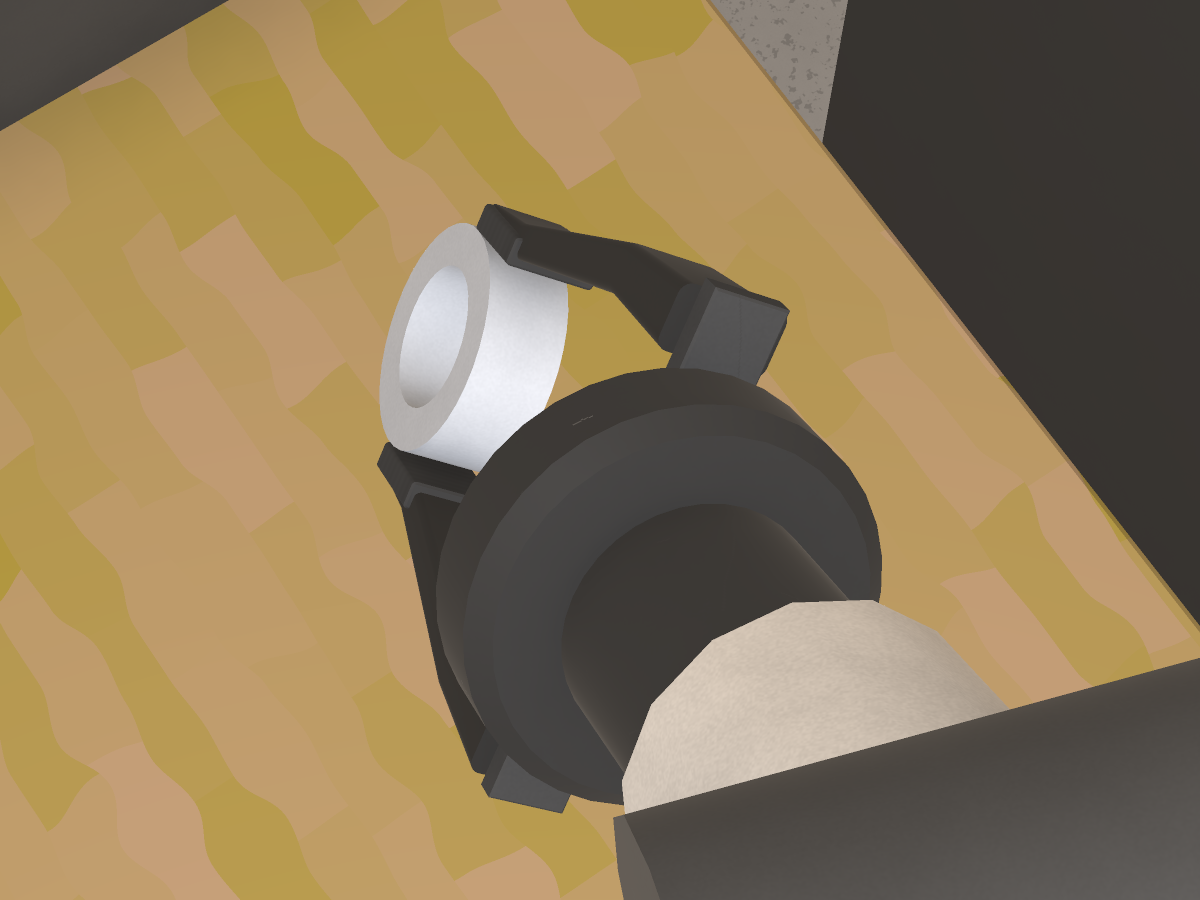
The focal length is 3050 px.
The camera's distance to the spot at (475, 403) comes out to 642 mm.
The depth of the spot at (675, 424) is 536 mm.
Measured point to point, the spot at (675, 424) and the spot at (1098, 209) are 719 mm apart.
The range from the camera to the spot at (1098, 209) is 1224 mm.
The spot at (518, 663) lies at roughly 543 mm from the camera.
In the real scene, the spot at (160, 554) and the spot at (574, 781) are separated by 369 mm, point to point.
